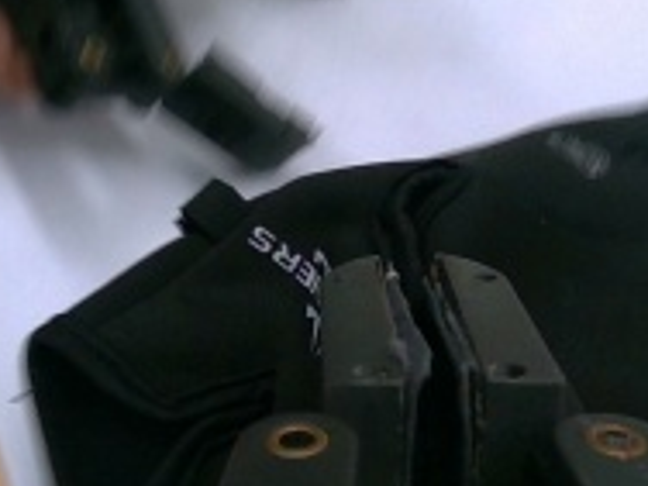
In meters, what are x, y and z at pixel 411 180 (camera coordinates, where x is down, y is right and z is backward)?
(-0.015, 0.021, -0.179)

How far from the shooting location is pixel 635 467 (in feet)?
0.212

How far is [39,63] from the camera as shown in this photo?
0.202 metres

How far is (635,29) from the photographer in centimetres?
28.1

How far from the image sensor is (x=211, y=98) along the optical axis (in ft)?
0.688

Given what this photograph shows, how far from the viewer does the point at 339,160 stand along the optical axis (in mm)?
245

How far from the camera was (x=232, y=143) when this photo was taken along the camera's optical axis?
8.38 inches

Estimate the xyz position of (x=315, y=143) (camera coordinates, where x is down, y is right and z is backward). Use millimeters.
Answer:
(-33, -3, -250)

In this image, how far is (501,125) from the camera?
253 mm

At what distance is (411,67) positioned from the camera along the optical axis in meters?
0.272

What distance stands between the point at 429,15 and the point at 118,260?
153mm

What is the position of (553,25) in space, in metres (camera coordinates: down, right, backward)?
(-0.082, 0.087, -0.284)

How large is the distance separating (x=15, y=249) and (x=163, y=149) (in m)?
0.056

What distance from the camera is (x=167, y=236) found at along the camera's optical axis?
22.7 centimetres

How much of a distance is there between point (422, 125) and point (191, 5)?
0.109 m
